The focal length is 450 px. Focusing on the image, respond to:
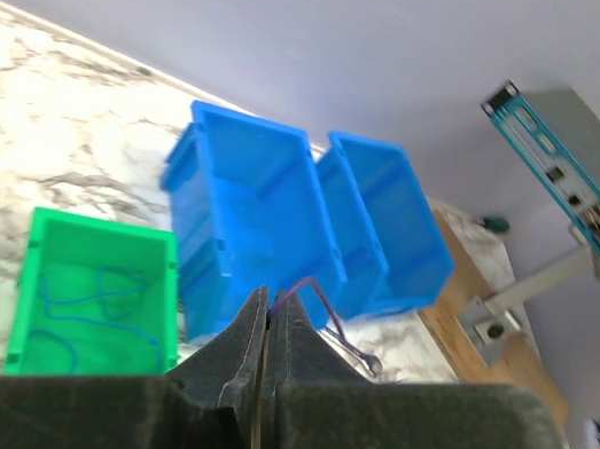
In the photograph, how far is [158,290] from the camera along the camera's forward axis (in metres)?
0.406

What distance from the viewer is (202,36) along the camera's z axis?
60.1 cm

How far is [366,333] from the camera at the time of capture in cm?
61.5

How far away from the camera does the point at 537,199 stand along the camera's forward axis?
3.134ft

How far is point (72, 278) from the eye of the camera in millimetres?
419

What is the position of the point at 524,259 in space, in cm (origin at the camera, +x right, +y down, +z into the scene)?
(48.6, 7.6, 96.8)

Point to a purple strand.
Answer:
[325, 301]

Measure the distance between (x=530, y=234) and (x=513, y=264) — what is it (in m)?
0.074

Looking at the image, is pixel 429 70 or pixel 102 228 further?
pixel 429 70

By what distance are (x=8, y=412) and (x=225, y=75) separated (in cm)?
66.8

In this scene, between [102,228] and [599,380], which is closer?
[102,228]

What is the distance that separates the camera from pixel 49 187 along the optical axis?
17.87 inches

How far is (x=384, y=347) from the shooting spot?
62.1 centimetres

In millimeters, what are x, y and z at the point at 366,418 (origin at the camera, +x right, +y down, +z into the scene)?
(5, 14, 31)

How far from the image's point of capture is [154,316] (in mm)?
402

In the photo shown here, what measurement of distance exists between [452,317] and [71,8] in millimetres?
696

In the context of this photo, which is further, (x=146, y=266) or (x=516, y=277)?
(x=516, y=277)

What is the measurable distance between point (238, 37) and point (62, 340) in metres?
0.433
